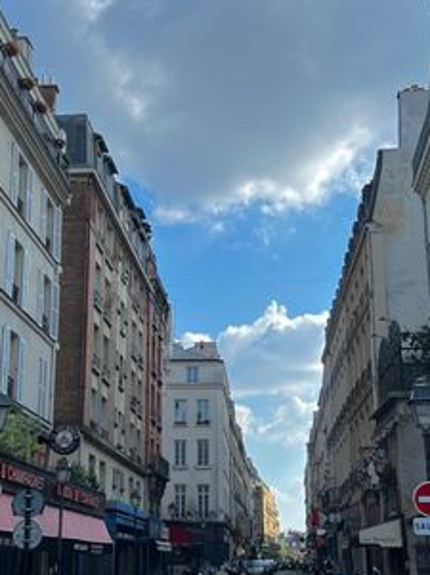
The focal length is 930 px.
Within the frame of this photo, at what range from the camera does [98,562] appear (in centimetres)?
3756

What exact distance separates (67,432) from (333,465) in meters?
56.0

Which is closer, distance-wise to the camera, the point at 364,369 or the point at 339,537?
the point at 364,369

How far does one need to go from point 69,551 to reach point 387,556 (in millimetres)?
18544

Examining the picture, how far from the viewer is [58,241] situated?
1315 inches

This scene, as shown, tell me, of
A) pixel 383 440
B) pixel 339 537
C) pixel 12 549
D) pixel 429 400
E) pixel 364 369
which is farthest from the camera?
pixel 339 537

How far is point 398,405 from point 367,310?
1169 cm

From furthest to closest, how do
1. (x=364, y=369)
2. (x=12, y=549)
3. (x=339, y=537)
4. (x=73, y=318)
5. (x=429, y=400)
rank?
(x=339, y=537) > (x=364, y=369) > (x=73, y=318) > (x=12, y=549) > (x=429, y=400)

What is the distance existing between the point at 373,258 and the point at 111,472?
58.0 ft

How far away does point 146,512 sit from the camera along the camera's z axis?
50034 mm

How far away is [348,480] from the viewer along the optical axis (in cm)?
6134

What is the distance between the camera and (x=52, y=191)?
107 feet

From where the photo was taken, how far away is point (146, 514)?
1883 inches

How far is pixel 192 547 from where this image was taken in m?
68.4

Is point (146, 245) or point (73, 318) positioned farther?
point (146, 245)

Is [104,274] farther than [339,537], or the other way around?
[339,537]

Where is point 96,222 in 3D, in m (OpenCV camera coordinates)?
(-5.08, -2.78, 39.99)

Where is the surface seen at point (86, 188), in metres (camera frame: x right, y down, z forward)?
(-5.35, -4.14, 38.94)

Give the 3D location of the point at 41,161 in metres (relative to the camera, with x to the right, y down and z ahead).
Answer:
(-5.69, -4.12, 30.51)

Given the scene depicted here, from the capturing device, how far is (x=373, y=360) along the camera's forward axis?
159ft

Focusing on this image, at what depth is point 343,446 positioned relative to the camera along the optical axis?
67.9 m

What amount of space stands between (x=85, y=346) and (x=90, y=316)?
1.59 metres

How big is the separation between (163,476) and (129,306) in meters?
13.0
